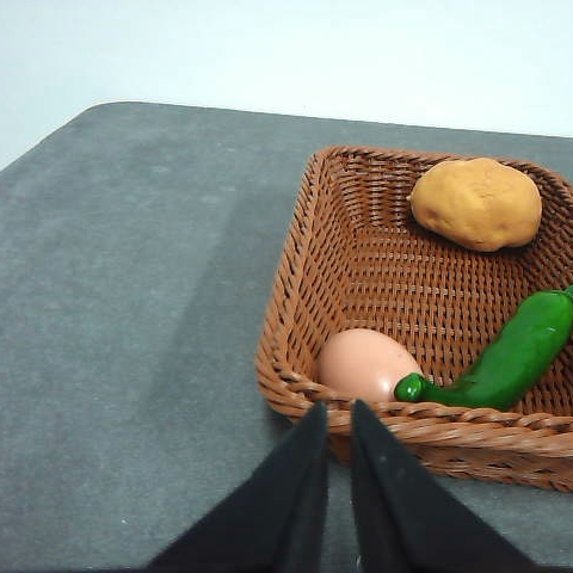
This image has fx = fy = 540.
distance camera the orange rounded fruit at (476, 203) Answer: ~37.4 cm
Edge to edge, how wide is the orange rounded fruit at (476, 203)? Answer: ~6.4 cm
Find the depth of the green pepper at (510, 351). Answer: ~27.5 cm
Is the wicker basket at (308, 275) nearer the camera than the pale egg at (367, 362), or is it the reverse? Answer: the pale egg
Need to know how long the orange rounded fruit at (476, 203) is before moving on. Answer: ~9.2 cm
